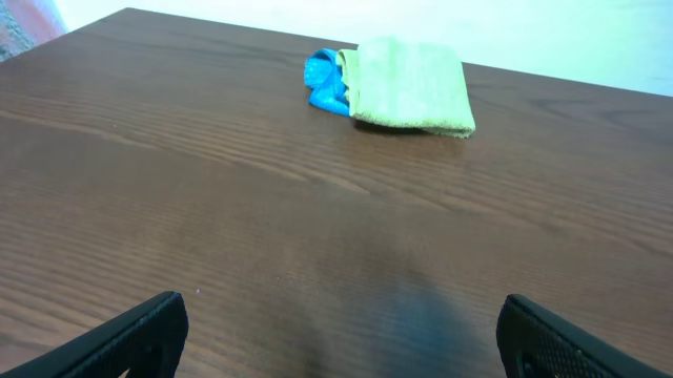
Q1. What move in the plane normal to the approach direction makes the tool tip face the blue cloth at [323, 82] head-on?
A1. left: 2.0cm / up: 0.5cm

Q2. Sideways, where's the green cloth at [403, 79] compared to the fingertips?
A2. right: 7.1cm

Q3. 70cm forward along the gripper axis — would that still leave it short of the blue cloth at [323, 82]? Answer yes or no.
A3. no

Q4. How far away along the pointing direction is the green cloth at [403, 79] from the gripper fingertips?
A4. about 32.6cm

Q5. What's the image-vertical offset of the green cloth at [403, 79] from the gripper's line in the wrist camera?
A5. up: 1.5cm

